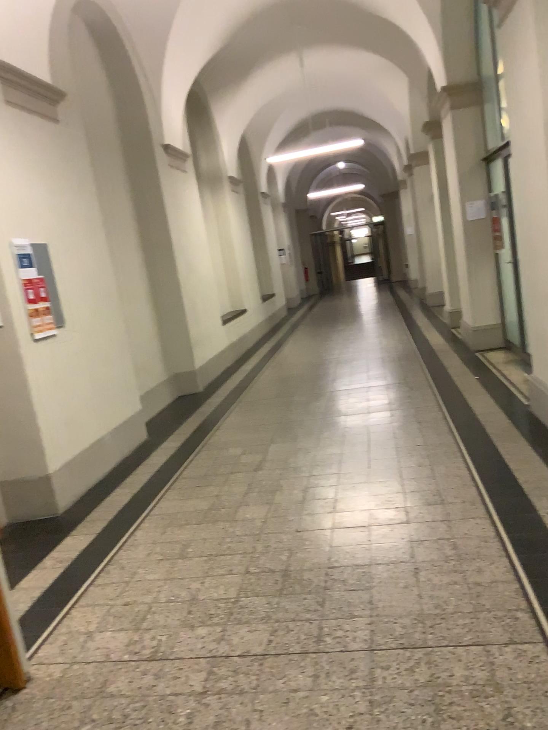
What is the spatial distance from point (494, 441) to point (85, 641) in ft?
8.64

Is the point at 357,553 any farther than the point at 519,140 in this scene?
No

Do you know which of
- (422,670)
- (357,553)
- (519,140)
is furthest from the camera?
(519,140)

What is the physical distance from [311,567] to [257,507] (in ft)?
2.82

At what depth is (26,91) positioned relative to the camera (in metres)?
4.22

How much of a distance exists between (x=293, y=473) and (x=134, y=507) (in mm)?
1093

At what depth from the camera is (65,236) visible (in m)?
4.57

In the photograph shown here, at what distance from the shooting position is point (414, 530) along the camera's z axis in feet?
10.1

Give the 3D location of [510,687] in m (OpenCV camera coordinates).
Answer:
(0.77, 1.06, 1.95)

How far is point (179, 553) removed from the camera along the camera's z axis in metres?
3.25

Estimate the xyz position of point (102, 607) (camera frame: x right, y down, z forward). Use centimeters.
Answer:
(-79, 117, 282)

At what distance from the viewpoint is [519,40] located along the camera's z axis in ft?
12.6

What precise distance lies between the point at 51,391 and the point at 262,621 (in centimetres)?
240

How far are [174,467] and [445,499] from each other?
7.14ft

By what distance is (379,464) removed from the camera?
4.07m

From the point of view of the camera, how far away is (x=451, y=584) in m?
2.56

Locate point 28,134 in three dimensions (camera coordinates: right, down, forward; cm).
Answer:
(-169, -154, 419)

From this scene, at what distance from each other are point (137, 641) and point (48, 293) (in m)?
2.56

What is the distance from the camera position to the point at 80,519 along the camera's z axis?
3969 millimetres

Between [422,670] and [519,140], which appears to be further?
[519,140]

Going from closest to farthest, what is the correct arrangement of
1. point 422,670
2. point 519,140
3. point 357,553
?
point 422,670 < point 357,553 < point 519,140

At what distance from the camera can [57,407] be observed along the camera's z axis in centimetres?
423
